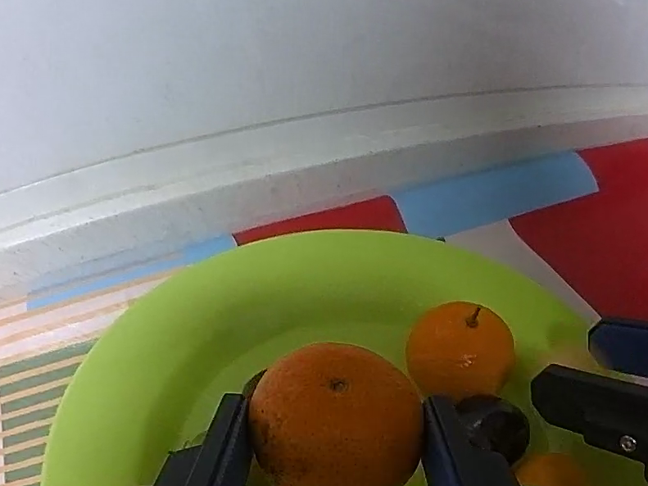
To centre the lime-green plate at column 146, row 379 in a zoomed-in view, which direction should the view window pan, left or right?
Left
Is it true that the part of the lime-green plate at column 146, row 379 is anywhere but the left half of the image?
No
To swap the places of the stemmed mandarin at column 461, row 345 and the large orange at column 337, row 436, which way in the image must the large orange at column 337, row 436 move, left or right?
Right
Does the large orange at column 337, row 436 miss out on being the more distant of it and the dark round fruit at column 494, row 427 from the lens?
Yes
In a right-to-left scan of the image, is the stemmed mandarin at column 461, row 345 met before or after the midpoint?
Before
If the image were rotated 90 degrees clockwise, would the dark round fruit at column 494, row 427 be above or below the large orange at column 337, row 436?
Below
